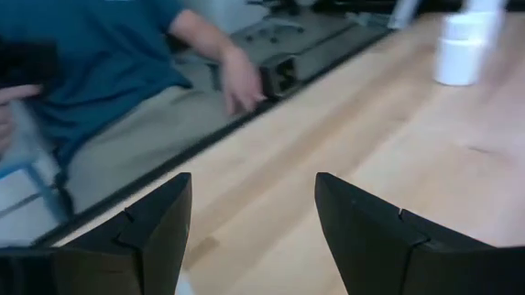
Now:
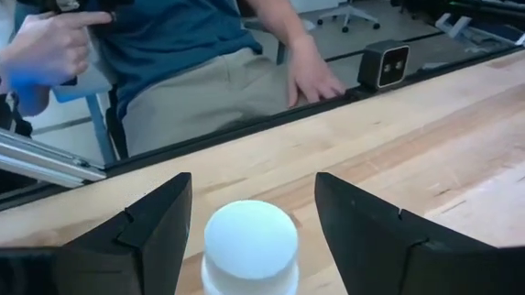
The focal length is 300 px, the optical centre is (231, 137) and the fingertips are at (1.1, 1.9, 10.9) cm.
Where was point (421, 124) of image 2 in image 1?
[316, 121]
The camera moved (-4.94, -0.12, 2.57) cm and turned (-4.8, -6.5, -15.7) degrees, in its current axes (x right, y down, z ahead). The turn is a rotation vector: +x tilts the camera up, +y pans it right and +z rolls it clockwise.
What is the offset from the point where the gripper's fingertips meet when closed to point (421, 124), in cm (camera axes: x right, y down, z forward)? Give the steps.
Same point in image 1: (316, 121)
Lens distortion: small
Without the rotation = (316, 121) rotated by (4.8, 6.5, 15.7) degrees = (359, 124)
Shift in x = 359 - 421 = -62 px
Pixels from centre = 359 - 231 = 128 px
Depth = (focal length × move right - pixels from centre × move ahead) / shift = (300 × (-4.94) - 128 × 2.57) / (-62) = (-1482 - 328.96) / (-62) = -1810.96 / (-62) = 29.2 cm
Right of the camera ≈ 18.8 cm
Down from the camera ≈ -1.3 cm
Offset = (right, down, depth) - fingertips = (18.8, -1.3, 29.2) - (1.1, 1.9, 10.9) = (17.7, -3.2, 18.3) cm
Between the fingers? no
